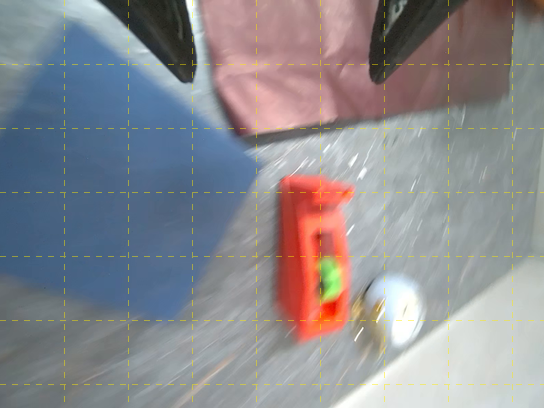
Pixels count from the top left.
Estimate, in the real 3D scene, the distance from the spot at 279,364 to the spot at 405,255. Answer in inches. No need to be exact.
10
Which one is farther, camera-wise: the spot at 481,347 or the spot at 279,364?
spot at 481,347
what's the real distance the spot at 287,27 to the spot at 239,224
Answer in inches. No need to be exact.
8
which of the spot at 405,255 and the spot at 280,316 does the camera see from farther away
spot at 405,255
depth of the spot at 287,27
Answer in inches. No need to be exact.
10
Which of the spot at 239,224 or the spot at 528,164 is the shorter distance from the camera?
spot at 239,224
